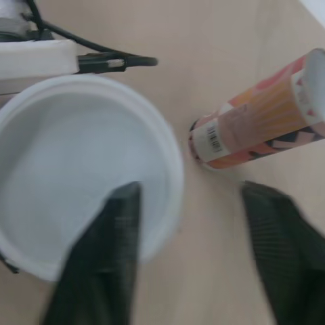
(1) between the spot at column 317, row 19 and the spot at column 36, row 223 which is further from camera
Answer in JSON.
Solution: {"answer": "spot at column 317, row 19"}
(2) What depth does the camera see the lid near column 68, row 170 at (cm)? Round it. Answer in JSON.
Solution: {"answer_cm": 11}
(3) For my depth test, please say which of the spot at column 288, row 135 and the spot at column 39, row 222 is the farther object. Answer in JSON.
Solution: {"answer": "spot at column 288, row 135"}
